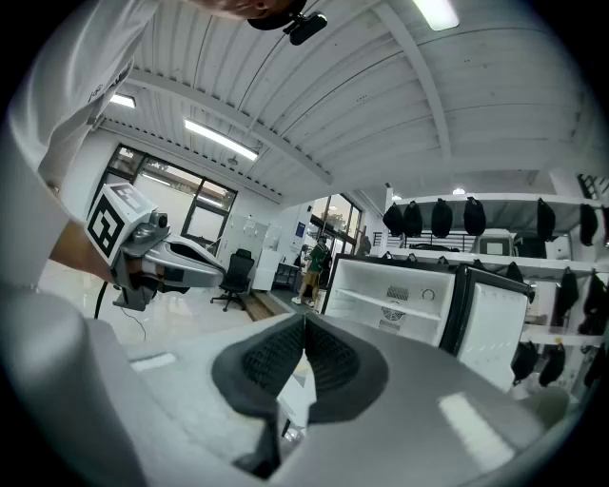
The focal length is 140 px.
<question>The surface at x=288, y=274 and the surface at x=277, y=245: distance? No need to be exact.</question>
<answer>~0.9 m</answer>
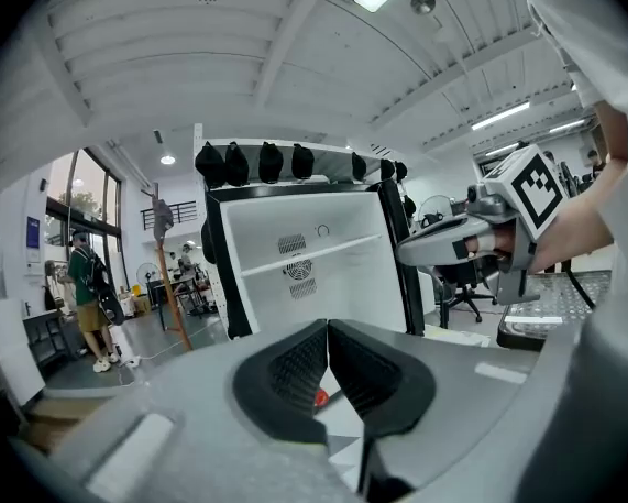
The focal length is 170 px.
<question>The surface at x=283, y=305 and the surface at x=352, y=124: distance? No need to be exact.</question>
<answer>~2.8 m</answer>
